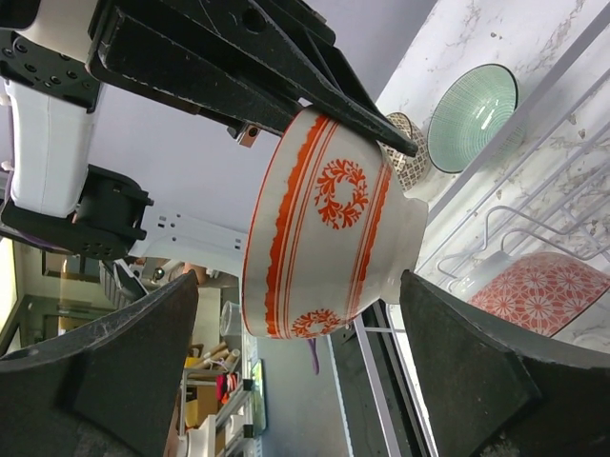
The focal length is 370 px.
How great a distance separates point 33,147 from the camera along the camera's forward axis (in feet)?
1.006

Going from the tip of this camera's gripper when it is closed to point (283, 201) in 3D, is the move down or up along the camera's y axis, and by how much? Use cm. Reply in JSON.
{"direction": "up", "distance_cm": 3.1}

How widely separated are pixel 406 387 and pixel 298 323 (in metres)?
0.366

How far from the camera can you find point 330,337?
64.0 cm

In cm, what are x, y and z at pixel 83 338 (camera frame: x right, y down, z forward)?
(-5.1, 2.5, 8.5)

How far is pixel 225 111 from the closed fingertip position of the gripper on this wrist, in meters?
0.076

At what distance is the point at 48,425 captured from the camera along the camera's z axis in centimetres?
6.2

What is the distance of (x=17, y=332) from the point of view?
441.0cm

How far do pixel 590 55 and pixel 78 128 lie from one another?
1.463 feet

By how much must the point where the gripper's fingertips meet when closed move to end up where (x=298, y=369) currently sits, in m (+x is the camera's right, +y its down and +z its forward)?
(-0.007, 0.254, 0.577)

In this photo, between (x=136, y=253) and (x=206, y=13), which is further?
(x=136, y=253)

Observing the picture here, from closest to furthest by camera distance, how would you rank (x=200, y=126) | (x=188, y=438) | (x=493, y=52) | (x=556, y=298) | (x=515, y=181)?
(x=556, y=298) < (x=515, y=181) < (x=493, y=52) < (x=200, y=126) < (x=188, y=438)

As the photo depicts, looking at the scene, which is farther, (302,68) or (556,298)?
(556,298)

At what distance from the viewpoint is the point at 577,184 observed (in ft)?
1.049

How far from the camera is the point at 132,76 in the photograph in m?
0.141

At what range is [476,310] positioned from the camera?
4.01 inches

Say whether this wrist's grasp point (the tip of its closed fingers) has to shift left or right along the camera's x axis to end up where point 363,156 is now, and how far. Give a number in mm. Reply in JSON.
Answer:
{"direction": "right", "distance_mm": 25}

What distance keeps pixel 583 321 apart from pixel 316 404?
45.5 cm

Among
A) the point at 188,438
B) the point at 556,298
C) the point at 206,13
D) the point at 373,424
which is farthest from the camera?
the point at 188,438

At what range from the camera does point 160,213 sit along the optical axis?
1.524ft

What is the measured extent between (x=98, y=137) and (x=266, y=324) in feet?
2.410

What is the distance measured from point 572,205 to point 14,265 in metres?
5.379

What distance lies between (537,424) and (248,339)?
3.406ft

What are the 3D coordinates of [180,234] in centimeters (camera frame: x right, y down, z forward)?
(-15.5, 0.7, 47.1)

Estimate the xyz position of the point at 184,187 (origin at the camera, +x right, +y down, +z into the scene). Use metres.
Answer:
(-0.270, -0.096, 0.846)

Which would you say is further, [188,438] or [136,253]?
[188,438]

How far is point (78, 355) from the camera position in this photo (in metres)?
0.072
